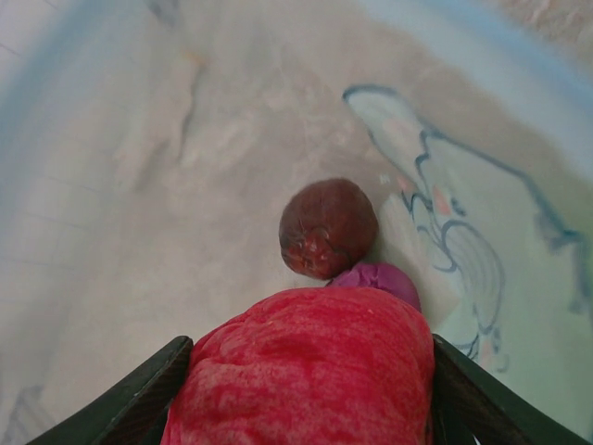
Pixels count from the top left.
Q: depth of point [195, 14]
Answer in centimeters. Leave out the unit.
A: 59.1
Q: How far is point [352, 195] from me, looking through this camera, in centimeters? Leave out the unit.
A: 25.5
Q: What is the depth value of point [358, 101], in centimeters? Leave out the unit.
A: 35.8
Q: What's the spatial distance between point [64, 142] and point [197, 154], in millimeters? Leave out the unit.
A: 264
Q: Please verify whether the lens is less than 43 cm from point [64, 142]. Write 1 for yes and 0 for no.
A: 0
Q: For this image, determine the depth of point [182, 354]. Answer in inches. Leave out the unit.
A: 3.3
